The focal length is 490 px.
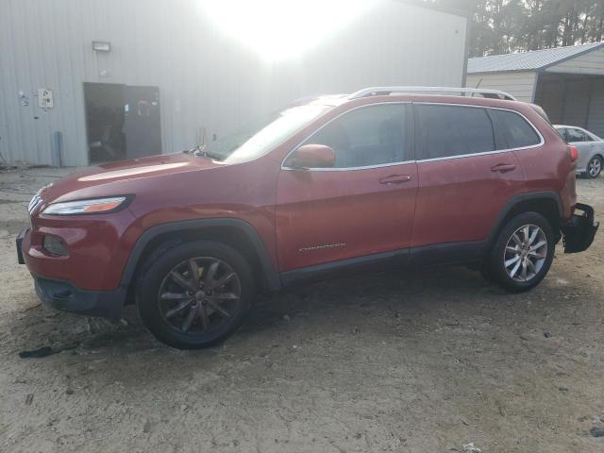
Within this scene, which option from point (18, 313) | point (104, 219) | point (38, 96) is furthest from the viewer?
point (38, 96)

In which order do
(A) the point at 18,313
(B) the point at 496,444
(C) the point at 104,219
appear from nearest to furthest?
(B) the point at 496,444, (C) the point at 104,219, (A) the point at 18,313

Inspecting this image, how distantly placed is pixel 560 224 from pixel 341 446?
3293mm

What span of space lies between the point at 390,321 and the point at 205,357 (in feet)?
4.85

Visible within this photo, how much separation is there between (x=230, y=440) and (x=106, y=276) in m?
1.24

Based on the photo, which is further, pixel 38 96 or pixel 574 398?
pixel 38 96

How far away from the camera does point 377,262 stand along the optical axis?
3783 mm

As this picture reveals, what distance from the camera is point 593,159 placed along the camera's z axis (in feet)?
45.6

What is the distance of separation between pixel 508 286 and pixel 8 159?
40.1 ft

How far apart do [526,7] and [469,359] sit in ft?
179

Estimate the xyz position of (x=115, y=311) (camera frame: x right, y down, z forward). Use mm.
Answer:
(-1165, 534, 3076)

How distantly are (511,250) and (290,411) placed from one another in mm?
2639

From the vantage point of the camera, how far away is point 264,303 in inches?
167

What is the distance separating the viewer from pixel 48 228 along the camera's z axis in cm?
306

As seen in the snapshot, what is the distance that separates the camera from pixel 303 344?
138 inches

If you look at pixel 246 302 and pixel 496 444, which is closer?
pixel 496 444

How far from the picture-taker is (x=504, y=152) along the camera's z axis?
423 centimetres

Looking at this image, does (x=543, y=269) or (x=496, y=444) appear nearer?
(x=496, y=444)

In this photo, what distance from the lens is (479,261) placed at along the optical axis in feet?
14.3

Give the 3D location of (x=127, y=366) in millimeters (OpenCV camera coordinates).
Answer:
(-1117, 899, 3158)

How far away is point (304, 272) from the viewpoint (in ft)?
11.6

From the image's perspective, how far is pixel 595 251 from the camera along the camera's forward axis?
592 cm

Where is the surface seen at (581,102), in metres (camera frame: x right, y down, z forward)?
(14.39, -6.38, 25.31)
